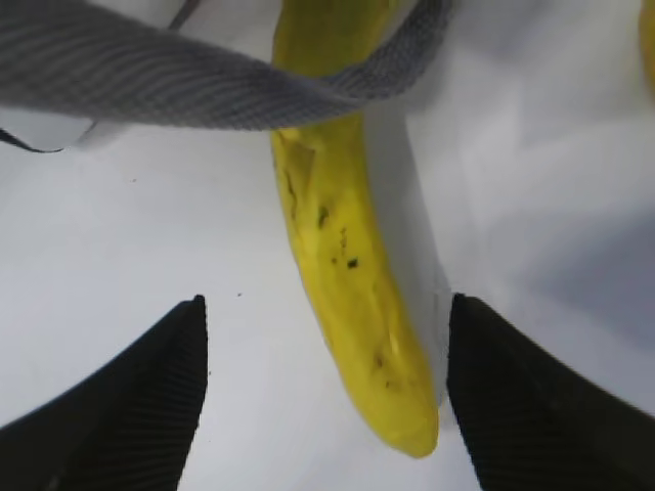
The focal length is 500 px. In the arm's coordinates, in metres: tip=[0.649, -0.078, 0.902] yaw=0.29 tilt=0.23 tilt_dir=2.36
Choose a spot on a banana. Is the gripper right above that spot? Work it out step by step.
Banana: at (337, 235)
Spot straight below the gripper: (338, 269)
Gap right in the picture ≈ -0.001 m
Gap up in the picture ≈ 0.012 m
Picture right, in the arm's axes = (cos(yaw), sin(yaw)) = (cos(0.29), sin(0.29)) = (0.958, 0.286)
Picture up, in the arm's axes = (-sin(yaw), cos(yaw)) = (-0.286, 0.958)
Move = gap right × picture right + gap up × picture up = -0.001 × (0.958, 0.286) + 0.012 × (-0.286, 0.958) = (-0.004, 0.011) m
New position = tip + move = (0.649, -0.078) + (-0.004, 0.011) = (0.645, -0.067) m
Length of the move = √((-0.004)² + 0.011²) = 0.012 m
Lined up (within 0.02 m)? 0.012 < 0.02, so yes
